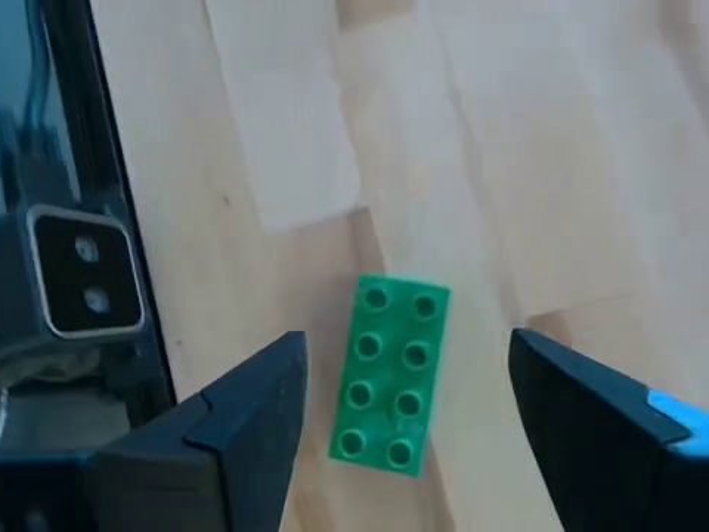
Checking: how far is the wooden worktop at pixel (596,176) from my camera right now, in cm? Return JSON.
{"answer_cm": 17.4}
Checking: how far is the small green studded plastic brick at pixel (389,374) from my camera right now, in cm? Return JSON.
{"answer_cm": 15.9}
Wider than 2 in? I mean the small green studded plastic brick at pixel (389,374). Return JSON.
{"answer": false}
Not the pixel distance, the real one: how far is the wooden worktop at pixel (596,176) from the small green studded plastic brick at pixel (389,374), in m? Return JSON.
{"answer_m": 0.104}
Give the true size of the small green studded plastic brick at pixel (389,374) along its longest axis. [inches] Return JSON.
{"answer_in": 2.5}
